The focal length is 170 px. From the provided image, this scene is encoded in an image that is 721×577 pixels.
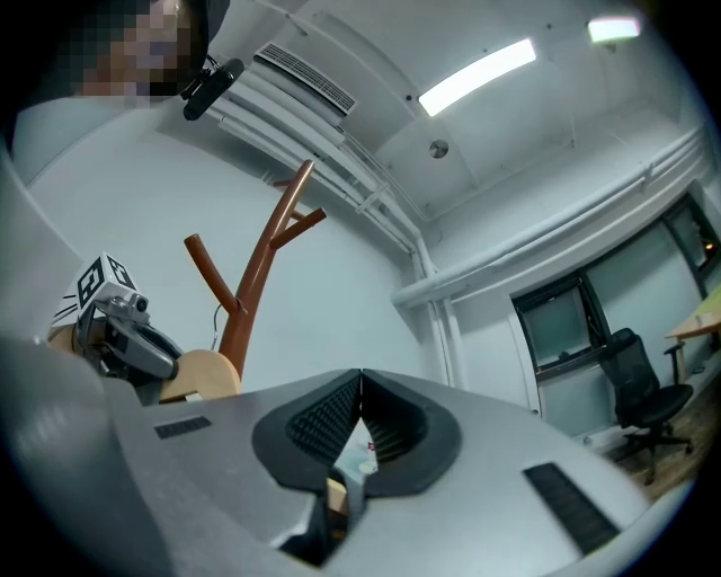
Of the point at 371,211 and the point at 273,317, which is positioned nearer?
the point at 273,317

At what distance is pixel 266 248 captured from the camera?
21.4 centimetres

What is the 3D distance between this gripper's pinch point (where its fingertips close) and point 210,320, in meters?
0.875

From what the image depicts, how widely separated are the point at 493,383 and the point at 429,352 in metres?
0.727

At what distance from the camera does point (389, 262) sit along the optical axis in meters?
2.119

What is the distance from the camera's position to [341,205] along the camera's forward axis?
189.2 centimetres

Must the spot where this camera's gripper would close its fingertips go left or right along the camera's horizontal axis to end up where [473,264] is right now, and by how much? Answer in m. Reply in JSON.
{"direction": "right", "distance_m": 0.920}

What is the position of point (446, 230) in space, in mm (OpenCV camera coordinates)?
(1056, -718, 1935)

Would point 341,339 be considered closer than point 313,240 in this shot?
Yes

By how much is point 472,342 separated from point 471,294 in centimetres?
48.9

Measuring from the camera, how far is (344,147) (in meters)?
1.225

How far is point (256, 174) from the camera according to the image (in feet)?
3.773

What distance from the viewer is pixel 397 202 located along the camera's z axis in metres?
1.992

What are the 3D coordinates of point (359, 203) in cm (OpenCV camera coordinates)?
(-1.9, -79.9, 150.7)

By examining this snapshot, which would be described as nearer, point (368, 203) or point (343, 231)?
point (368, 203)

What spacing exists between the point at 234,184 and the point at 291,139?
54.2 cm

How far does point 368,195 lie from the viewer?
1.506 meters

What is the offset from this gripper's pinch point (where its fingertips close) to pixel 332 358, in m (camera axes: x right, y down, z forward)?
(-0.176, 0.396, 0.915)

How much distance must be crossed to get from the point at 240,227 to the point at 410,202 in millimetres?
1753

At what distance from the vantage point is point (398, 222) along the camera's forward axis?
6.092ft

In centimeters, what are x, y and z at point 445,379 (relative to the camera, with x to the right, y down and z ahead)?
(77.1, 84.2, 136.9)

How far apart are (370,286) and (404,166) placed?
1.406m

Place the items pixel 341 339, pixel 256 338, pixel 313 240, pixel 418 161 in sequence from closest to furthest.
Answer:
pixel 256 338 < pixel 341 339 < pixel 313 240 < pixel 418 161

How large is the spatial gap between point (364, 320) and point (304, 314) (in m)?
0.525

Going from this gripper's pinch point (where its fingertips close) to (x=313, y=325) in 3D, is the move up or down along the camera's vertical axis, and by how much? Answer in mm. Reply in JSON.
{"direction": "down", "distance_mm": 180}

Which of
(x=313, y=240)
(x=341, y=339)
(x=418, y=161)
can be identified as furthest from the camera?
(x=418, y=161)

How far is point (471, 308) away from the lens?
1.570 meters
